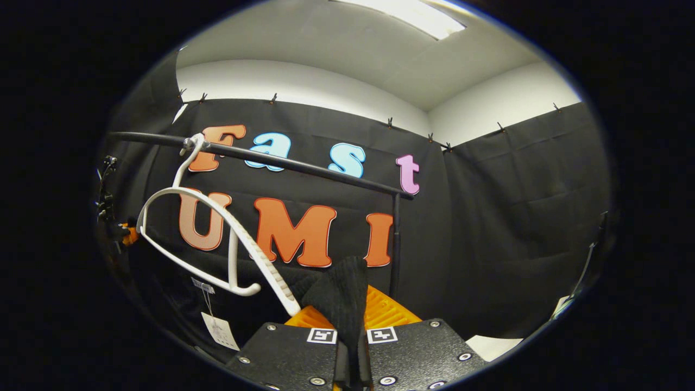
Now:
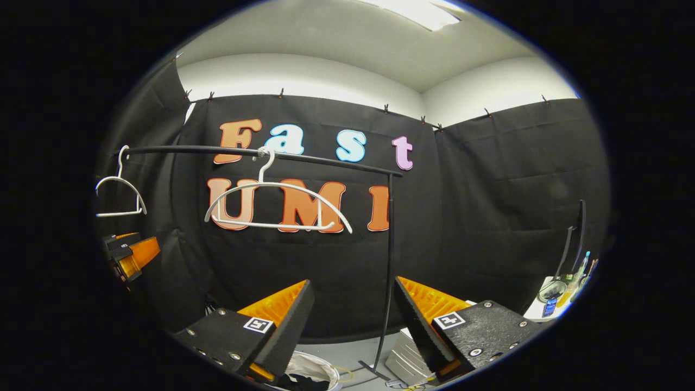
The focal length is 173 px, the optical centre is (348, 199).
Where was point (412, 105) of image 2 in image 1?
[417, 124]
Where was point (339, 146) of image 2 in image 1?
[332, 162]
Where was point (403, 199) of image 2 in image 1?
[406, 229]
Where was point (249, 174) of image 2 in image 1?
[223, 187]
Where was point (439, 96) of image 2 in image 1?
[445, 115]
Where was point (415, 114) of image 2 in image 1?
[421, 131]
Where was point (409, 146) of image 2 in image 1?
[415, 167]
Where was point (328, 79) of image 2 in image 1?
[330, 92]
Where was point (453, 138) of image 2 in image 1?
[463, 159]
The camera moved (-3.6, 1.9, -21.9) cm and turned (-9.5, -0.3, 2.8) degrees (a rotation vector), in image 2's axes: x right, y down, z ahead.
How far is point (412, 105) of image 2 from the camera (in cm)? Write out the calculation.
In image 1: (417, 124)
Lens distortion: too large to triangulate
Estimated depth: about 207.9 cm
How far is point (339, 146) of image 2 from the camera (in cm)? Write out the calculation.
In image 1: (332, 162)
Lens distortion: too large to triangulate
Estimated depth: about 109.8 cm
